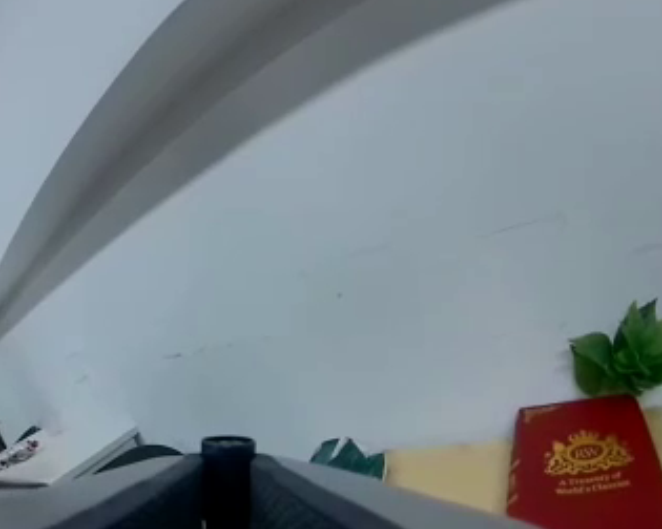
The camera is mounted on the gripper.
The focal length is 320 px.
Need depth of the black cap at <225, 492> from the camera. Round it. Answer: 4 in.
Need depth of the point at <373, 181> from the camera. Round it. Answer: 19 in.
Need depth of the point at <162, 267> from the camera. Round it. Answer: 26 in.
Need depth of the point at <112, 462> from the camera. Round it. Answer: 23 in.
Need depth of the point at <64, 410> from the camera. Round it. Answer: 42 in.
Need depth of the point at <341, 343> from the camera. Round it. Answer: 21 in.
